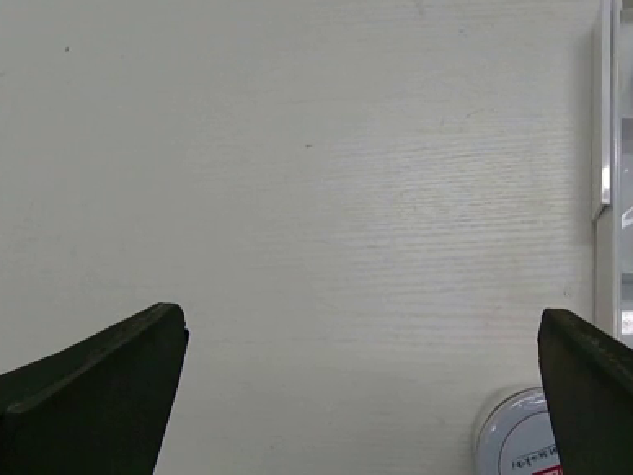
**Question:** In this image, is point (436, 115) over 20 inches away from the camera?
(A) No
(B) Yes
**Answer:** A

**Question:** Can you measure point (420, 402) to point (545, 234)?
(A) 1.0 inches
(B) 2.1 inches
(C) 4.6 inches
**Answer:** C

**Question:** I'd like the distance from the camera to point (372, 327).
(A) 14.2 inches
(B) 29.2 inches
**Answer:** A

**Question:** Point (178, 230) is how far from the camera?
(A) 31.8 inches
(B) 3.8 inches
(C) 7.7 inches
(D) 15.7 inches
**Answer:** D

